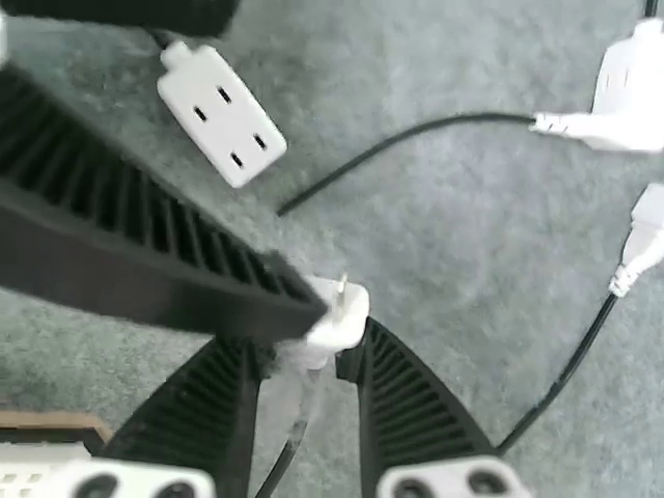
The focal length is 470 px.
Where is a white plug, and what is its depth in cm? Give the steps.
Position in the image: (215, 108)
Opposite edges: (186, 131), (245, 85)
Size in the image = √((245 - 186)² + (131 - 85)²) = 75 px
Physical size ≈ 3.0 cm
Depth = focal length · physical size / size in the image = 470 · 3.0 / 75 = 18.8 cm
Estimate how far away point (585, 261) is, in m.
0.26
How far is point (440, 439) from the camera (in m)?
0.09
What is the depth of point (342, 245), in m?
0.23
